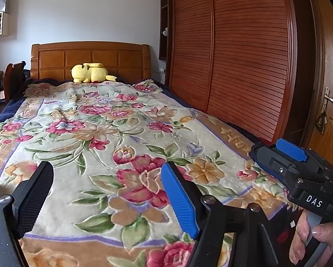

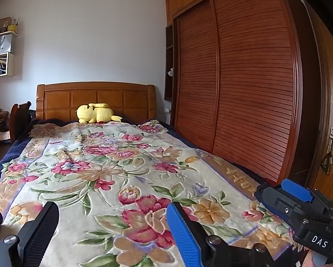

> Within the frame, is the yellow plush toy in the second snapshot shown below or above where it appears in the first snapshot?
below
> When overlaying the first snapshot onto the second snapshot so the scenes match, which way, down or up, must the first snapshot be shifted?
down
